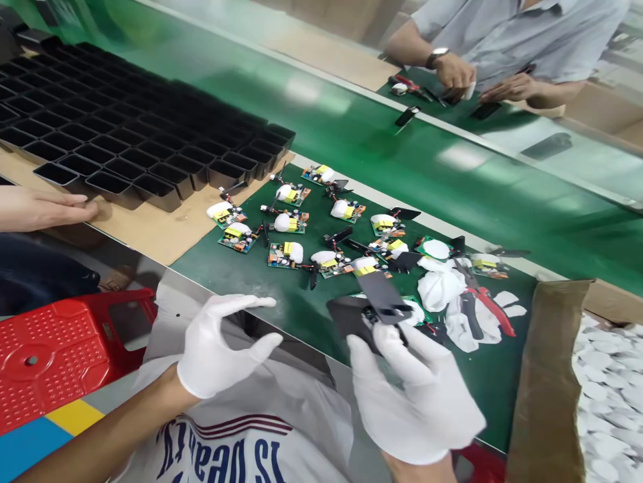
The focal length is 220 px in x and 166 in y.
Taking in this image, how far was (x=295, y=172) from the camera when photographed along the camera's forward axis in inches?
17.24

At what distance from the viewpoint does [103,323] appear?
1.440 feet

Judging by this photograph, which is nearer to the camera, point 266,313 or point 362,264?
point 266,313

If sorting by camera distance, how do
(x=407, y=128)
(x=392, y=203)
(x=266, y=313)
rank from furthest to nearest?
(x=407, y=128) > (x=392, y=203) > (x=266, y=313)

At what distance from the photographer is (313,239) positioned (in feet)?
1.292

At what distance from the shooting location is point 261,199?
1.244 ft

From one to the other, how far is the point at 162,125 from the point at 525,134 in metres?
1.125

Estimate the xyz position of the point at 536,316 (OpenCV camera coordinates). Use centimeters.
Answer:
(33.1, 16.0, 47.7)

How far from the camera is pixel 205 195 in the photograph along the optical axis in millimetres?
340

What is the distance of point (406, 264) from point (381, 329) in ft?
0.717

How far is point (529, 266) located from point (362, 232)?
34.8cm

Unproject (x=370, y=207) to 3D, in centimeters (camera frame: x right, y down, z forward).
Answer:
(8.7, -8.7, 47.0)

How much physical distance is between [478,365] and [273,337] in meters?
0.328

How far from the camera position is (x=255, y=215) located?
1.175ft

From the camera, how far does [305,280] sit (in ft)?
1.149

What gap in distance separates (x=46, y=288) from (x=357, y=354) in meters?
0.674

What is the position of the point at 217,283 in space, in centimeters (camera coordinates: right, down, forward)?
(-14.5, 7.9, 28.8)

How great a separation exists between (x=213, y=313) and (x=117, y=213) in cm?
25.9

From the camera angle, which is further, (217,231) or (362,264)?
(362,264)

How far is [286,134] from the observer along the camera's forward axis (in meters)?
0.398

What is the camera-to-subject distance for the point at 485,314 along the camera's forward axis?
1.494 ft

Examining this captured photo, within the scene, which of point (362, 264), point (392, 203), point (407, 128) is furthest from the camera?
point (407, 128)
